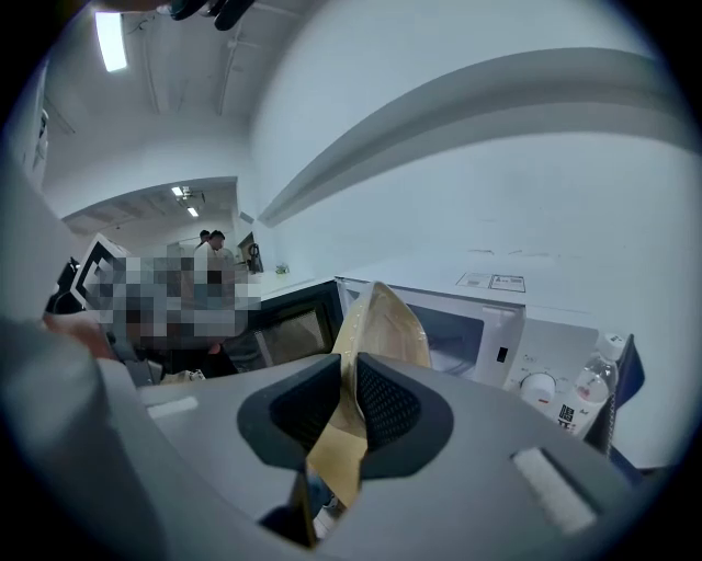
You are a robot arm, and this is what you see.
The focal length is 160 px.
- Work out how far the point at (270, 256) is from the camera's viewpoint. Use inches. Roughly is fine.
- 90 inches
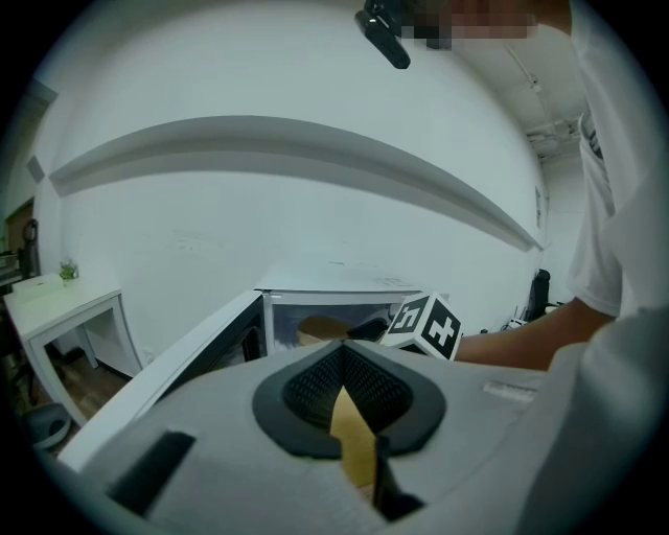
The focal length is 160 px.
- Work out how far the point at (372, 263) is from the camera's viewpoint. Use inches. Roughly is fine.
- 29 inches
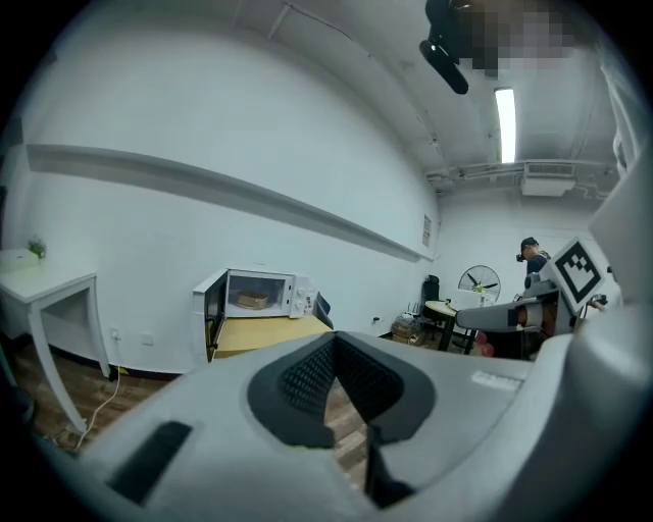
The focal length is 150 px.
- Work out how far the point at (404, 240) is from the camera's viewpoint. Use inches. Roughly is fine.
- 82 inches
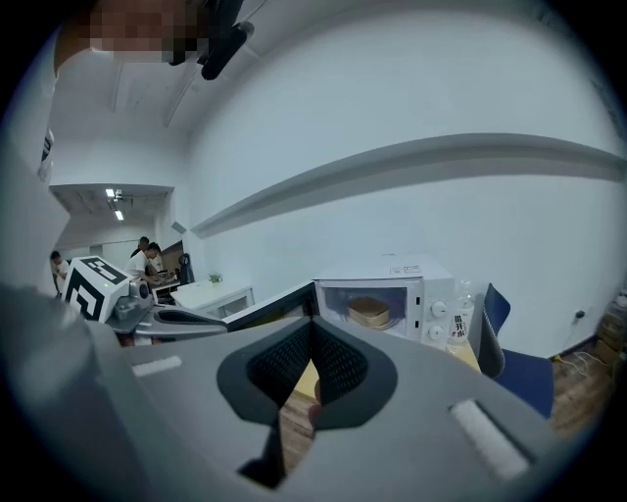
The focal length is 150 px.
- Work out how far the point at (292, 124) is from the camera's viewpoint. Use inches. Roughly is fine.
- 31 inches
